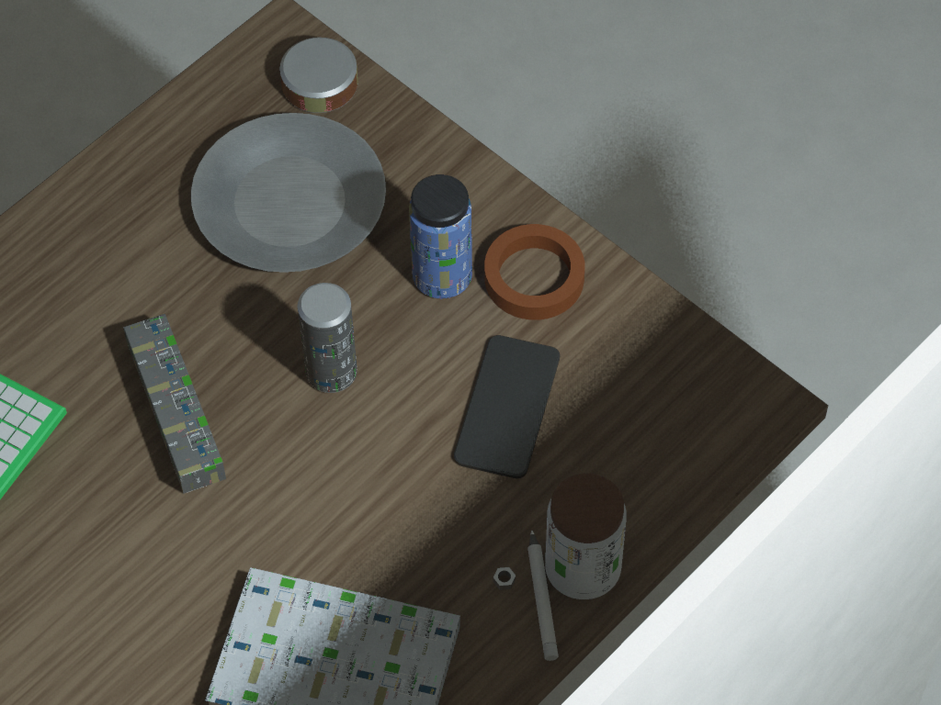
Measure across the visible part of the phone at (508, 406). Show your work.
Actual size ≈ 7.7 cm
Endpoints: (471, 396), (543, 416)
Size in pixels = √((543 − 471)² + (416 − 396)²) = 75 px
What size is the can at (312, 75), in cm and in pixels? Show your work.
Actual size ≈ 8.4 cm
Endpoints: (280, 75), (357, 75)
Size in pixels = 357 − 280 = 77 px
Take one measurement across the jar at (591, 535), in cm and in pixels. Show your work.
Actual size ≈ 7.3 cm
Endpoints: (547, 534), (624, 537)
Size in pixels = √((624 − 547)² + (537 − 534)²) = 77 px
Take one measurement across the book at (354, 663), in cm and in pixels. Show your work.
Actual size ≈ 21.4 cm
Endpoints: (227, 635), (443, 684)
Size in pixels = √((443 − 227)² + (684 − 635)²) = 221 px
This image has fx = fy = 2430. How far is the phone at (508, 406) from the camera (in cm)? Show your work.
Depth = focal length × actual size / size in pixels = 2430 × 7.7 / 75 = 249.5 cm
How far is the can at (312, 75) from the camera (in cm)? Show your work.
Depth = focal length × actual size / size in pixels = 2430 × 8.4 / 77 = 265.1 cm
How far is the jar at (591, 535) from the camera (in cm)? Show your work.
Depth = focal length × actual size / size in pixels = 2430 × 7.3 / 77 = 230.4 cm
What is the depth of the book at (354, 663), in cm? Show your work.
Depth = focal length × actual size / size in pixels = 2430 × 21.4 / 221 = 235.3 cm
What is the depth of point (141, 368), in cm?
248.1
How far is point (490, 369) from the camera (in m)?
2.509
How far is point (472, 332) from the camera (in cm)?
254.3
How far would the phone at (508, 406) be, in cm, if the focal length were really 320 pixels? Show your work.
Depth = focal length × actual size / size in pixels = 320 × 7.7 / 75 = 32.9 cm
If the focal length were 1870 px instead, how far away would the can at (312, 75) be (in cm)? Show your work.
Depth = focal length × actual size / size in pixels = 1870 × 8.4 / 77 = 204.0 cm
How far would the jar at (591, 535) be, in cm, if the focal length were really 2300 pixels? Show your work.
Depth = focal length × actual size / size in pixels = 2300 × 7.3 / 77 = 218.1 cm
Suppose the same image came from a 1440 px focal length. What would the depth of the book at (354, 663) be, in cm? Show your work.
Depth = focal length × actual size / size in pixels = 1440 × 21.4 / 221 = 139.4 cm
